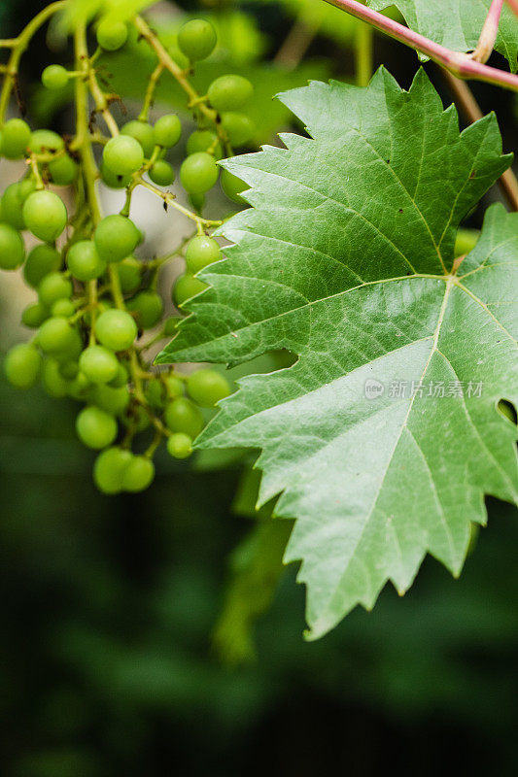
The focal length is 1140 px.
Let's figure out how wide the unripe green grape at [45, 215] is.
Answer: 0.4 inches
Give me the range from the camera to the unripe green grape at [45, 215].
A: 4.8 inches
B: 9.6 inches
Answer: B
